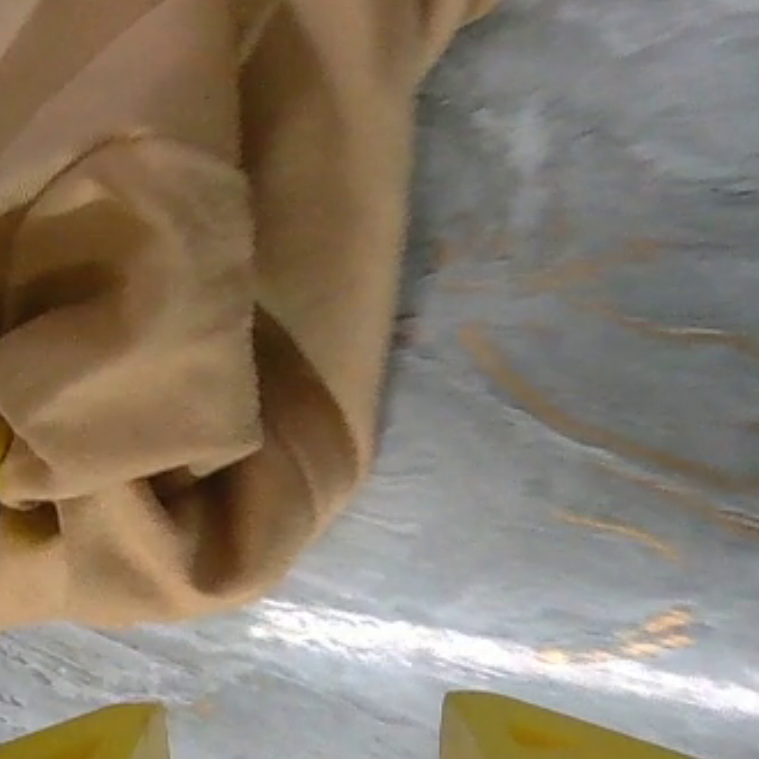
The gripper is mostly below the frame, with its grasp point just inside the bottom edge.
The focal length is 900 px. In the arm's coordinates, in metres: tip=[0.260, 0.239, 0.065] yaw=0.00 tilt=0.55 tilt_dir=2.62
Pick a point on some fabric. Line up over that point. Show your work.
Fabric: at (104, 106)
Going straight down, the gripper lands at: (459, 579)
Gap right in the picture ≈ -0.033 m
Gap up in the picture ≈ 0.068 m
Picture right, in the arm's axes = (cos(yaw), sin(yaw)) = (cos(0.00), sin(0.00)) = (1.000, 0.000)
Picture up, in the arm's axes = (-sin(yaw), cos(yaw)) = (0.000, 1.000)
Move = gap right · picture right + gap up · picture up = -0.033 · (1.000, 0.000) + 0.068 · (0.000, 1.000) = (-0.033, 0.068) m
Goal = tip + move = (0.260, 0.239) + (-0.033, 0.068) = (0.227, 0.307) m
Distance to move = √((-0.033)² + 0.068²) = 0.076 m
Lined up before the move (within 0.02 m)? 0.076 ≥ 0.02, so no
